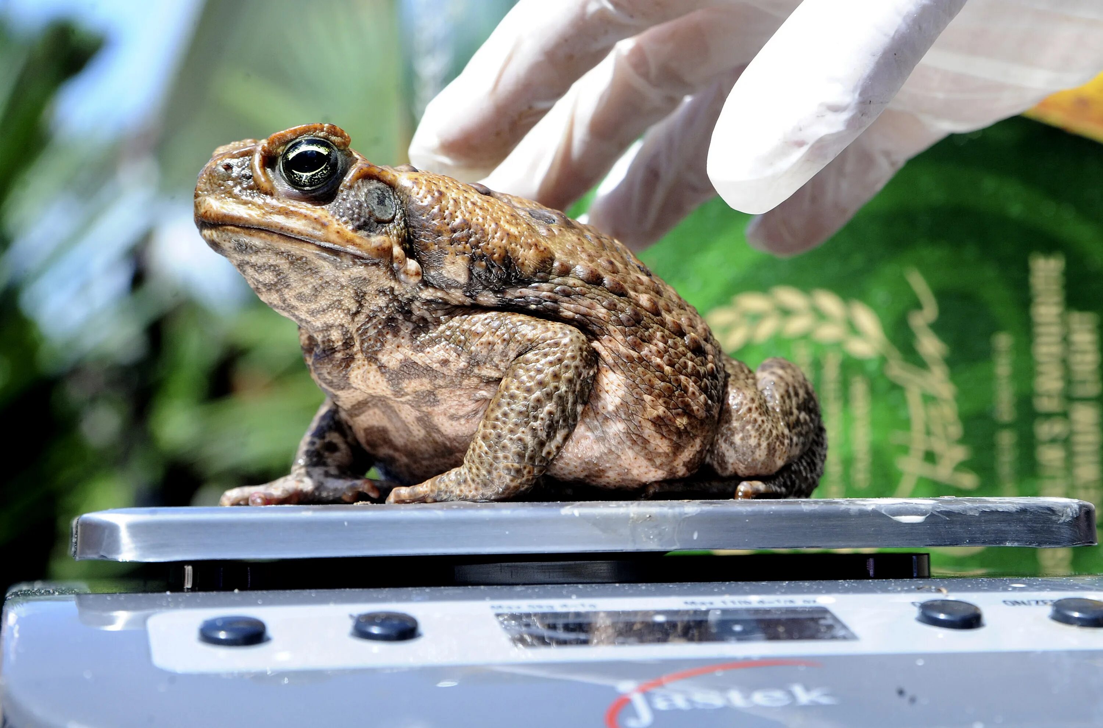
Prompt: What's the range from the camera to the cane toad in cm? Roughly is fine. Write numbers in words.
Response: Twenty-four centimetres.

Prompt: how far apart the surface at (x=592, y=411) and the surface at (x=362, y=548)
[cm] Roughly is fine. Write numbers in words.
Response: Five centimetres.

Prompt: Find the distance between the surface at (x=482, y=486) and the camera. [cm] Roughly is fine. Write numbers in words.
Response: Twenty-three centimetres.

